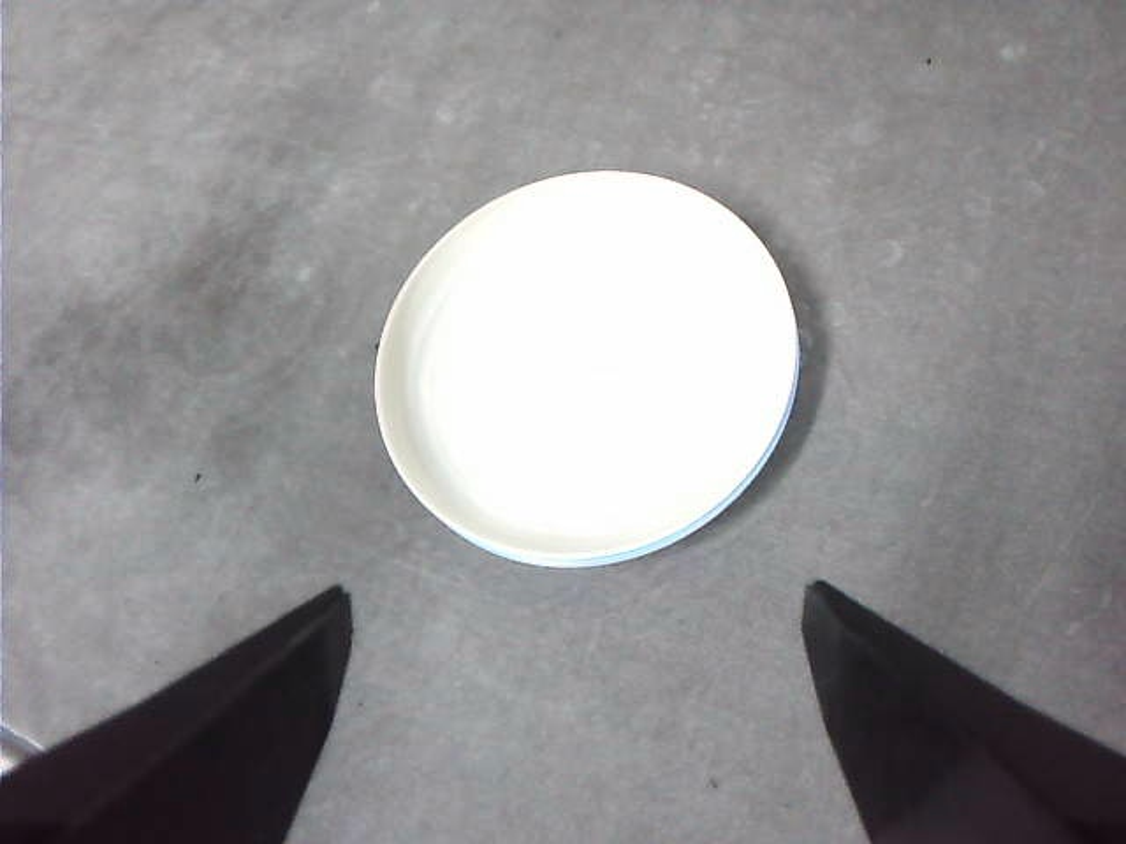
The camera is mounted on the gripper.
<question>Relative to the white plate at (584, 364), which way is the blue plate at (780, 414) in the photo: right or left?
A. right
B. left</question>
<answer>A</answer>
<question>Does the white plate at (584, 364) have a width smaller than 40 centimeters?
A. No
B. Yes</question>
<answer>B</answer>
